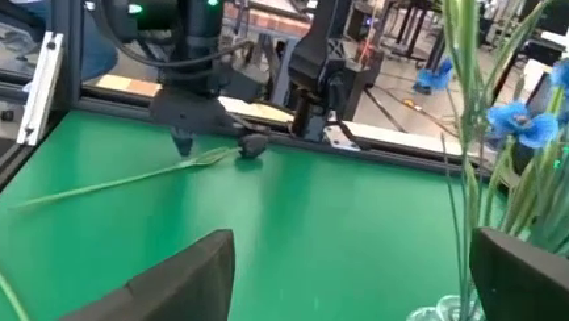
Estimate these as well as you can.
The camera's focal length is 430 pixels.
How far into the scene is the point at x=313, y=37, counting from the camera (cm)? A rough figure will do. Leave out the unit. 63
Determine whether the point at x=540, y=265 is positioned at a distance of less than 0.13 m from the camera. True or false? True
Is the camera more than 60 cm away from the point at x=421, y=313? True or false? False
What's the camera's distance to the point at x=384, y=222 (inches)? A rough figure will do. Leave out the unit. 22
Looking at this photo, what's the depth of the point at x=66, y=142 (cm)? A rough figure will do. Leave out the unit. 54
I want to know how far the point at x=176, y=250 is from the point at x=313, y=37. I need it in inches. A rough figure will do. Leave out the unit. 15
